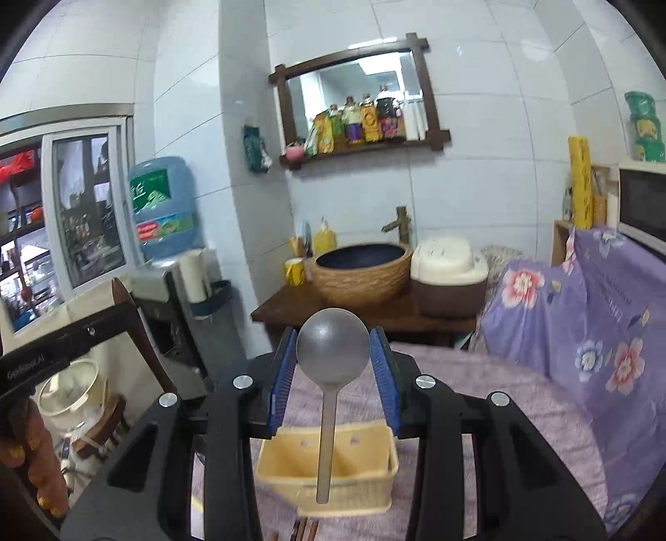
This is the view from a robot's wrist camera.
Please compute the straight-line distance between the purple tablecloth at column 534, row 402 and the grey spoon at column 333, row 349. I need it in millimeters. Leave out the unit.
470
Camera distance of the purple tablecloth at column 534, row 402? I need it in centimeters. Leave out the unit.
31.2
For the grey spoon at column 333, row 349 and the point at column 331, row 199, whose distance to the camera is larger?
point at column 331, row 199
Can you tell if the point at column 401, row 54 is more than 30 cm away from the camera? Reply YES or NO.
YES
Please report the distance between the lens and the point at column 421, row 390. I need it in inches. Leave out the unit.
2.8
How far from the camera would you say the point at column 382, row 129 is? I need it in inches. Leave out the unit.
34.6
